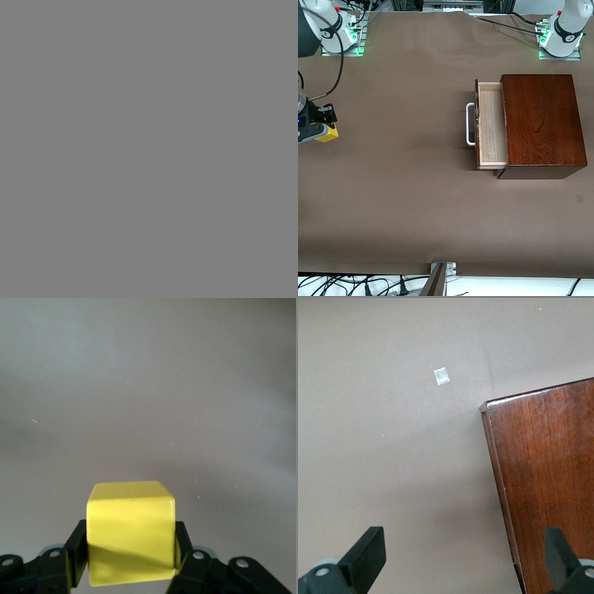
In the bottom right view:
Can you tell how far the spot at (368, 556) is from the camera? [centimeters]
13.6 centimeters

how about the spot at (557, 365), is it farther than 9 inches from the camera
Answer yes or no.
yes

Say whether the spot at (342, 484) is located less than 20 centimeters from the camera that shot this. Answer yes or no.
no

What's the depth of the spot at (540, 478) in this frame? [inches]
13.2 inches

